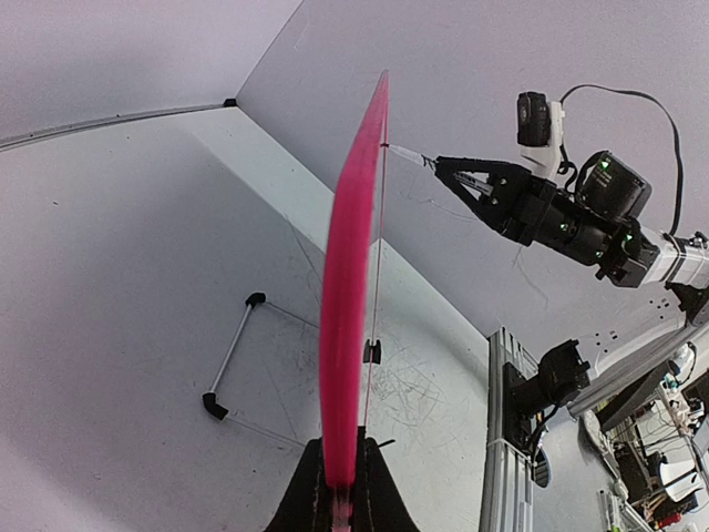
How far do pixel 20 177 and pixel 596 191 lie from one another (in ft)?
1.904

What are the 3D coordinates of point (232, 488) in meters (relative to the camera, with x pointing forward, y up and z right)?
(0.250, -0.180, -0.089)

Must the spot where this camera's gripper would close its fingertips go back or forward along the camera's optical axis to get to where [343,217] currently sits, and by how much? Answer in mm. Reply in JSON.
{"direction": "back", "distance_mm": 40}

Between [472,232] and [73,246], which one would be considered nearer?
[73,246]

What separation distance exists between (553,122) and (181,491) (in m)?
0.447

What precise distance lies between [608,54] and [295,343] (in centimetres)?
68.6

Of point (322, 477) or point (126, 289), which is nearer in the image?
point (322, 477)

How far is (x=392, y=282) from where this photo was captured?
2.063ft

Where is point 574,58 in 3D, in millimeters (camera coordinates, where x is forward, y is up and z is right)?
(507, 348, 397)

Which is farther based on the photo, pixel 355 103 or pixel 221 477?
pixel 355 103

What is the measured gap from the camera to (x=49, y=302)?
0.792 feet

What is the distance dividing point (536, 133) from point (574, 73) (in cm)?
35.9

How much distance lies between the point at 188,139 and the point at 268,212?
17.2 centimetres

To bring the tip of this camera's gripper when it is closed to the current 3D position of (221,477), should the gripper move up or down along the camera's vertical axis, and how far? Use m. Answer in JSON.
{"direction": "down", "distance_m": 0.119}

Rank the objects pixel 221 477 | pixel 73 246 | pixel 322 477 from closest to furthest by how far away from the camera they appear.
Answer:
pixel 322 477, pixel 221 477, pixel 73 246

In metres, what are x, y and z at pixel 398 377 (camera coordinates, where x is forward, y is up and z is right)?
(0.475, -0.155, 0.070)

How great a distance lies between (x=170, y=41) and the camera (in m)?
0.440

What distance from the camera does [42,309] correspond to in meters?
0.234

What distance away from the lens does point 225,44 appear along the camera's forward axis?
555mm

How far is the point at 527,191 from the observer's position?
32.2cm

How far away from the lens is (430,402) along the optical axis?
1.572 feet

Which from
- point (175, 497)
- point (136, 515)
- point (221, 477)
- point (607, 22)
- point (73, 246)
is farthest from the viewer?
point (607, 22)

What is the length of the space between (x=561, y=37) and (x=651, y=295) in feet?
1.511

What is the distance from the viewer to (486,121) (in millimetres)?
605

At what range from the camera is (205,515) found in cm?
22.1

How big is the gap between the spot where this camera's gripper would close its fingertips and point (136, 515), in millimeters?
212

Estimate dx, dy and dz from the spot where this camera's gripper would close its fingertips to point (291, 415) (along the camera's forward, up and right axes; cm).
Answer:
(24.3, -9.7, -5.1)
